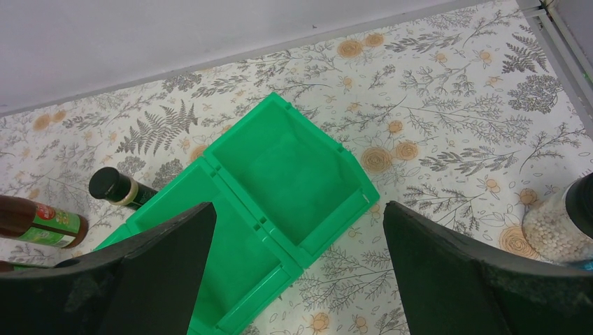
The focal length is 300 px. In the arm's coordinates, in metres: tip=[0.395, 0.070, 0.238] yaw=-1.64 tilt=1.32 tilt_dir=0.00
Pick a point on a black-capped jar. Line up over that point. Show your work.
Black-capped jar: at (114, 188)
Where the gripper would land: (348, 268)
Error right in the image ≈ -0.258 m
Error up in the image ≈ 0.084 m
Image right, in the arm's axes = (cos(yaw), sin(yaw)) = (cos(-1.64), sin(-1.64)) = (-0.069, -0.998)
Image up, in the arm's axes = (-sin(yaw), cos(yaw)) = (0.998, -0.069)
Move = error right * image right + error up * image up = -0.258 * (-0.069, -0.998) + 0.084 * (0.998, -0.069) = (0.102, 0.252) m
Goal = tip + move = (0.395, 0.070) + (0.102, 0.252) = (0.497, 0.322) m
Length of the move = sqrt(0.102^2 + 0.252^2) = 0.272 m
Lined up before moving (within 0.02 m)? 0.272 >= 0.02, so no
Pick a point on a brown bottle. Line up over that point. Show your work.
Brown bottle: at (36, 223)
Where the gripper would land: (348, 268)
Error right in the image ≈ -0.398 m
Error up in the image ≈ 0.057 m
Image right, in the arm's axes = (cos(yaw), sin(yaw)) = (cos(-1.64), sin(-1.64)) = (-0.069, -0.998)
Image up, in the arm's axes = (-sin(yaw), cos(yaw)) = (0.998, -0.069)
Move = error right * image right + error up * image up = -0.398 * (-0.069, -0.998) + 0.057 * (0.998, -0.069) = (0.084, 0.393) m
Goal = tip + move = (0.395, 0.070) + (0.084, 0.393) = (0.479, 0.463) m
Length of the move = sqrt(0.084^2 + 0.393^2) = 0.402 m
Lined up before moving (within 0.02 m)? 0.402 >= 0.02, so no
